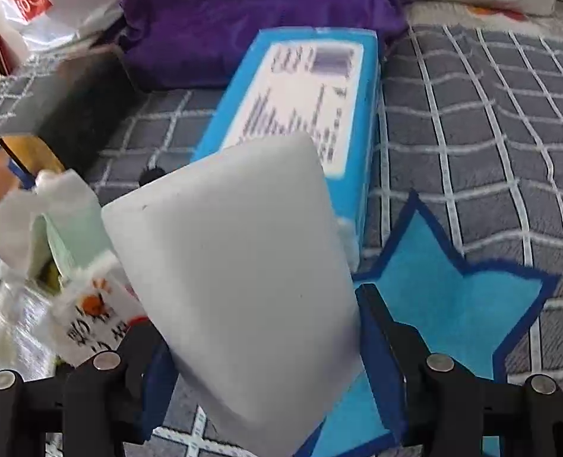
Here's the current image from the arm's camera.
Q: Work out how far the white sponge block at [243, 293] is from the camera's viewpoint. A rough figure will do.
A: 0.08 m
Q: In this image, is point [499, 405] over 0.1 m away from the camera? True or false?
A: false
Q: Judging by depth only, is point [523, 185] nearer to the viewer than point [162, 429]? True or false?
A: false
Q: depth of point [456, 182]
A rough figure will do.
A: 0.21 m
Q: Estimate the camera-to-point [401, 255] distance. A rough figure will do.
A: 0.20 m
